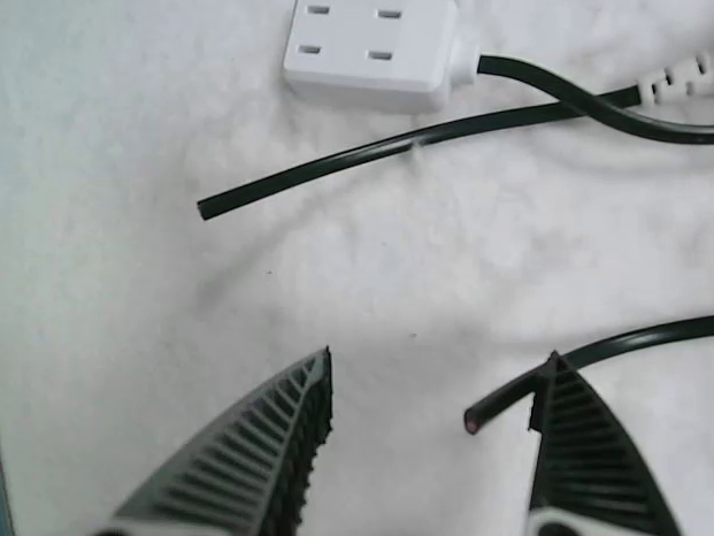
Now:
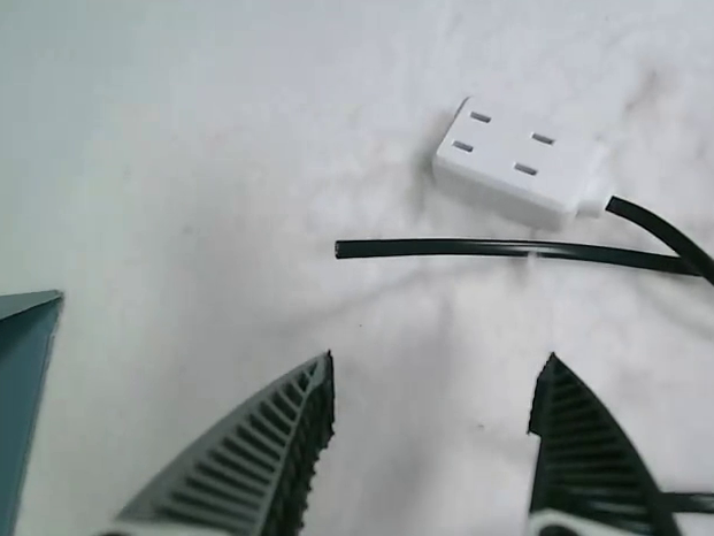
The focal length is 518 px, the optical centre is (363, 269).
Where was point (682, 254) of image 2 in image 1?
[563, 99]
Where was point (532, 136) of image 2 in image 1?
[378, 14]
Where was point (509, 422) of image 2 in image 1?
[440, 322]
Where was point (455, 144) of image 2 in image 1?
[301, 49]
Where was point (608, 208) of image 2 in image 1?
[480, 70]
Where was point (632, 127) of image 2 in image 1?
out of view
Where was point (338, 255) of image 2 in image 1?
[205, 216]
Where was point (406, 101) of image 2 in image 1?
[246, 13]
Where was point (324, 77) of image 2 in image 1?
[153, 12]
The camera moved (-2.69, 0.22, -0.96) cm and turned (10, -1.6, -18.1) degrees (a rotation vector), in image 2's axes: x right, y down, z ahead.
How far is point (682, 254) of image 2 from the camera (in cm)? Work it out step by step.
Match in image 1: (563, 99)
Lens distortion: small
Without the rotation = (563, 99) rotated by (-10, 1.6, 18.1) degrees = (602, 262)
Parallax in x = 602 - 682 = -80 px
Pixels from centre = 602 - 363 = 239 px
Depth = (focal length · move right - pixels from centre · move ahead) / parallax = (518 · (-2.69) - 239 · (-0.96)) / (-80) = (-1393.42 - (-229.44)) / (-80) = -1163.98 / (-80) = 14.5 cm
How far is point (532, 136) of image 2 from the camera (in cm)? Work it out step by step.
Match in image 1: (378, 14)
Lens distortion: small
Without the rotation = (378, 14) rotated by (-10, 1.6, 18.1) degrees = (451, 134)
Parallax in x = 451 - 532 = -81 px
Pixels from centre = 451 - 363 = 88 px
Depth = (focal length · move right - pixels from centre · move ahead) / parallax = (518 · (-2.69) - 88 · (-0.96)) / (-81) = (-1393.42 - (-84.48)) / (-81) = -1308.94 / (-81) = 16.2 cm
